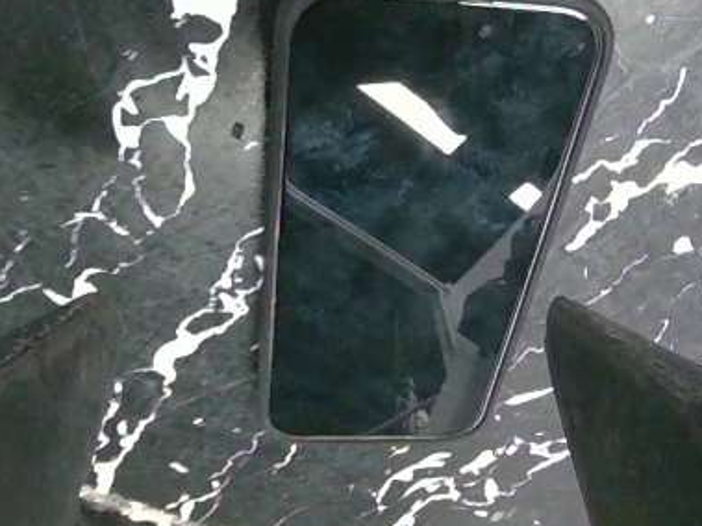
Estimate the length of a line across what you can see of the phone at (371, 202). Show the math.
Actual size ≈ 7.5 cm
Endpoints: (267, 196), (555, 215)
Size in the image = sqrt((555 - 267)^2 + (215 - 196)^2) = 289 px
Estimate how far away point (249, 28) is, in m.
0.162
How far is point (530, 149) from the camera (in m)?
0.175
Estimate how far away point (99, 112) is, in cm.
17.0
